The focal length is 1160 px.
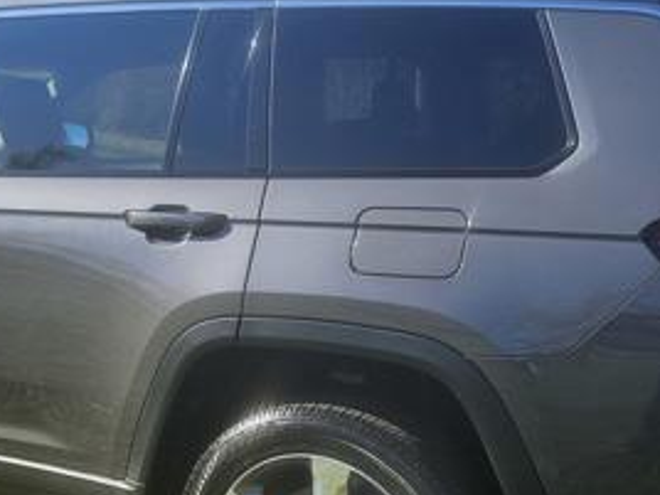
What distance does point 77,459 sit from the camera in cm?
309

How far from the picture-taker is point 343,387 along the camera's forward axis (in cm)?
286

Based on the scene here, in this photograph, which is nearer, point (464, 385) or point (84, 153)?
point (464, 385)

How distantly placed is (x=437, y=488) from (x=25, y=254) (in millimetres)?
1286

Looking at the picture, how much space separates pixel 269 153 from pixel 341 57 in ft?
0.97

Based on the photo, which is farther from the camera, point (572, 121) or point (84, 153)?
point (84, 153)

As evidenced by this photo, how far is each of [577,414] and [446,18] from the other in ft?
3.24

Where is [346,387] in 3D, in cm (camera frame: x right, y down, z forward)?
(4, 35, 286)

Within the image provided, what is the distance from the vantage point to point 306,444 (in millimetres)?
2751

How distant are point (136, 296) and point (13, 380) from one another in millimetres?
511

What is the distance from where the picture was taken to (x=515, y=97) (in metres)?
2.70

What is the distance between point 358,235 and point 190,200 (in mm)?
479

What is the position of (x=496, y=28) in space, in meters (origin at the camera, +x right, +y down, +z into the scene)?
(0.38, -0.50, 2.77)

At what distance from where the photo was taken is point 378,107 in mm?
2848

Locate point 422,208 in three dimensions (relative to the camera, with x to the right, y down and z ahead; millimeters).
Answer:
(204, -87, 2664)

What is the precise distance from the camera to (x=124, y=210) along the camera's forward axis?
2.99 m

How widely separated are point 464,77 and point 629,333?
2.37 ft

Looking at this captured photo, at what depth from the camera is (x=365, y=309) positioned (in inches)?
104

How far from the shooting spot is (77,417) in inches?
121

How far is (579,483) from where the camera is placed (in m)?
2.51
